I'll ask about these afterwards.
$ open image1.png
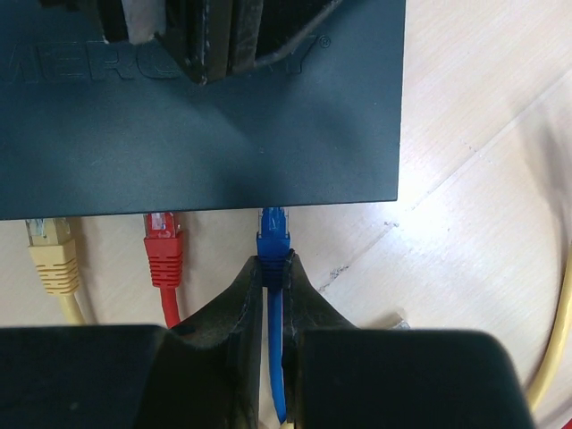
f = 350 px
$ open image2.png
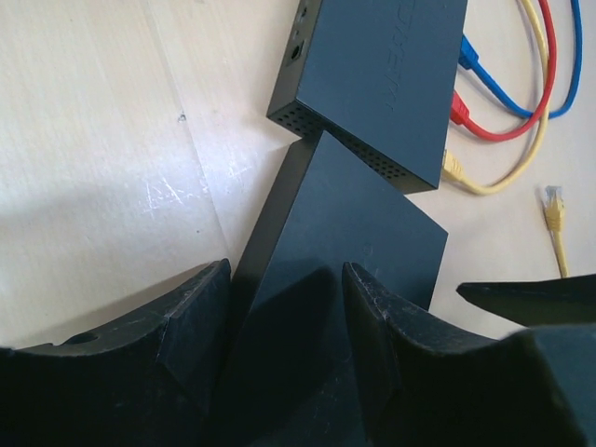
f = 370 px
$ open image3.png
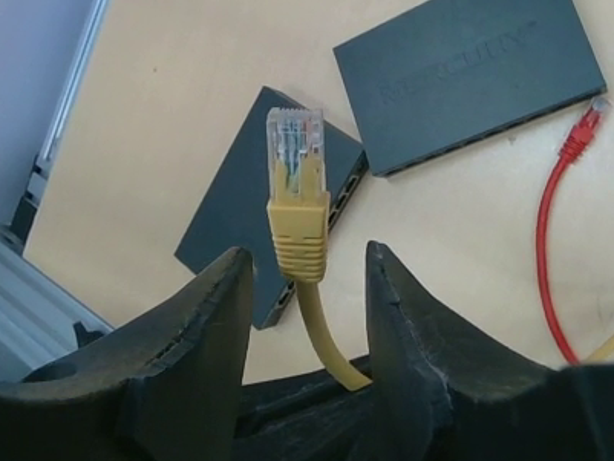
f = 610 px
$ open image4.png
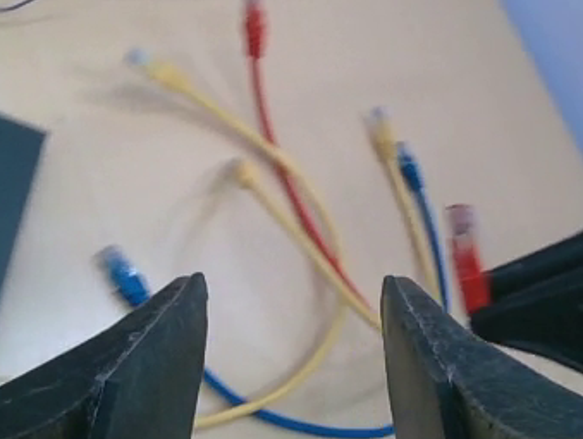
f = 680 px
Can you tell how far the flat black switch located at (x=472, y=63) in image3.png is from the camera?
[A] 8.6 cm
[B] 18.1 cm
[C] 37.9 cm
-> [C] 37.9 cm
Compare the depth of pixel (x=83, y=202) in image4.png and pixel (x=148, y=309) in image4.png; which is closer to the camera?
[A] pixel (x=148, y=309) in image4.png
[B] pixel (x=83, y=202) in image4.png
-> [A] pixel (x=148, y=309) in image4.png
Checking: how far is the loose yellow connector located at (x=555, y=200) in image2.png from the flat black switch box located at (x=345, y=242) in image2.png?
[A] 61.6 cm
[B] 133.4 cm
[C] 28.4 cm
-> [C] 28.4 cm
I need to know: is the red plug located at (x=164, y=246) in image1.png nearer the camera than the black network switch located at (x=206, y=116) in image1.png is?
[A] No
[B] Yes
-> [A] No
